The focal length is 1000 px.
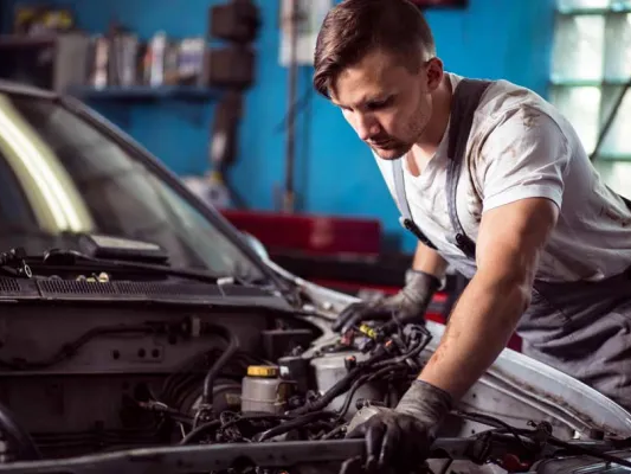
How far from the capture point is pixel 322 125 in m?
7.22

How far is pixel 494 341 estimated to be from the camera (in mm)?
1909

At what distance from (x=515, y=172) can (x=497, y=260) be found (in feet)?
0.70

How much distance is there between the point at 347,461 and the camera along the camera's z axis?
1.74 meters

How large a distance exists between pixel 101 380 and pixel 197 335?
0.27m

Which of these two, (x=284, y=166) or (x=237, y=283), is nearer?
(x=237, y=283)

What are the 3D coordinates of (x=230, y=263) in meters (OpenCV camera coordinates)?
(-0.26, 0.08, 3.04)

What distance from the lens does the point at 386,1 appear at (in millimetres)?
2170

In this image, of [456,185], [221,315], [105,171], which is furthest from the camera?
[105,171]

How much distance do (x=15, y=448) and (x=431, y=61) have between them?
1.18m

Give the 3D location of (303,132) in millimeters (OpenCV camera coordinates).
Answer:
(-87, -770, 7378)

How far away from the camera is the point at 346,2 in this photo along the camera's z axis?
220 centimetres

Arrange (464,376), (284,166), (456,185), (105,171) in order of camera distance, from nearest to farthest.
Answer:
(464,376) < (456,185) < (105,171) < (284,166)

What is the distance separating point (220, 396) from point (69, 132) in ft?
3.79

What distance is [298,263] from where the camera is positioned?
563 cm

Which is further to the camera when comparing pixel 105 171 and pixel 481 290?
pixel 105 171

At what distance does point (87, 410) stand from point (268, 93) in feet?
17.7

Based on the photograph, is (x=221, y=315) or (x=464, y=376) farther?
(x=221, y=315)

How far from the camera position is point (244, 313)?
2.70 meters

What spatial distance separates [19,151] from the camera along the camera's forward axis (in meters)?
3.07

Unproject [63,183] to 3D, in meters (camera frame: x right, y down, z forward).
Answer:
(-0.78, -0.17, 3.10)

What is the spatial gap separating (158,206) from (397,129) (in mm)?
1223

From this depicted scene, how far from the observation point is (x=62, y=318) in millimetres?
2436
